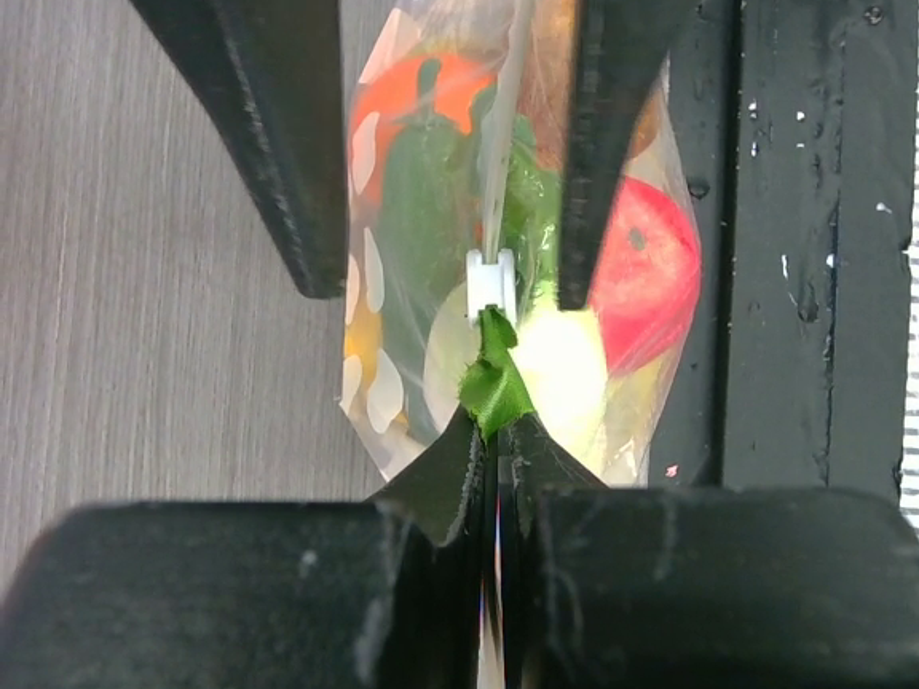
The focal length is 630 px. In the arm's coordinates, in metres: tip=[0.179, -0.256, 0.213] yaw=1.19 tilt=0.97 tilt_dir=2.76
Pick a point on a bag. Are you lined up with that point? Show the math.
Bag: at (576, 385)
Going straight down, the gripper lands at: (498, 385)
Offset right in the picture ≈ 0.020 m
Offset up in the picture ≈ 0.003 m
Picture right, in the arm's axes = (cos(yaw), sin(yaw)) = (cos(1.19), sin(1.19)) = (0.372, 0.928)
Picture up, in the arm's axes = (-sin(yaw), cos(yaw)) = (-0.928, 0.372)
Move = offset right · picture right + offset up · picture up = 0.020 · (0.372, 0.928) + 0.003 · (-0.928, 0.372) = (0.005, 0.020) m
Target = tip + move = (0.179, -0.256) + (0.005, 0.020) = (0.184, -0.236) m
Distance to move = √(0.005² + 0.020²) = 0.021 m
Lined up (within 0.02 m)? 0.021 ≥ 0.02, so no
